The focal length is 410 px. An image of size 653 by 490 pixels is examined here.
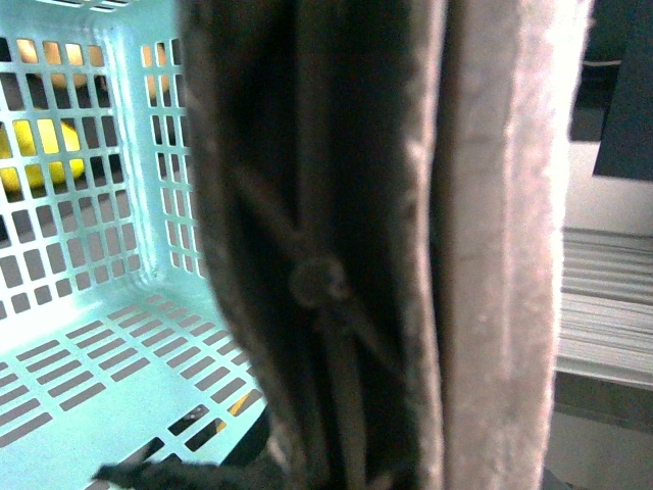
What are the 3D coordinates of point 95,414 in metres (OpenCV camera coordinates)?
(-0.134, 0.095, 0.234)

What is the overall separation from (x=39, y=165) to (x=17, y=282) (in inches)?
3.37

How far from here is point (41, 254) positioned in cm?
27.6

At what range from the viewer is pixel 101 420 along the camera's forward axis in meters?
0.230

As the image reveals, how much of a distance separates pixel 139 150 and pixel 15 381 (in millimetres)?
174

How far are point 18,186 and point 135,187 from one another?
0.073 m

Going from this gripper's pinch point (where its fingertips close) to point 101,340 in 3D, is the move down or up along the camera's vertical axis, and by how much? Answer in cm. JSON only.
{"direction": "down", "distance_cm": 4.4}

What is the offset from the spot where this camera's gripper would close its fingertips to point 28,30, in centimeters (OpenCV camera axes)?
(-18.5, -15.2, 13.7)

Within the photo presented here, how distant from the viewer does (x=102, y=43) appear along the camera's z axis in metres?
0.271

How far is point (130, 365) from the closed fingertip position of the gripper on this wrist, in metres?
0.225

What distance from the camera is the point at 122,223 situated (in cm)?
31.6

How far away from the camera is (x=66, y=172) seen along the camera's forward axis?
0.272 m

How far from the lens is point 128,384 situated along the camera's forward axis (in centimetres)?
25.5

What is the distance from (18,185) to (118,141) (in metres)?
0.070

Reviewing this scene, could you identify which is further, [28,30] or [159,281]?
[159,281]

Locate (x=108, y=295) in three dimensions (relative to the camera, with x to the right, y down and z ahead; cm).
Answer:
(-17.3, 3.6, 32.3)

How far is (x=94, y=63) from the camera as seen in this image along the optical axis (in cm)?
27.5

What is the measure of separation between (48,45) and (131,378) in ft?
0.708

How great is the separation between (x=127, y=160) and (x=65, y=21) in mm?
92

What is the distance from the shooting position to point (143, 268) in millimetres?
338

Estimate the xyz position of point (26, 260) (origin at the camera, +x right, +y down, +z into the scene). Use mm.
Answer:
(-208, 7, 280)

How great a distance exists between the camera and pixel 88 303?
0.312m
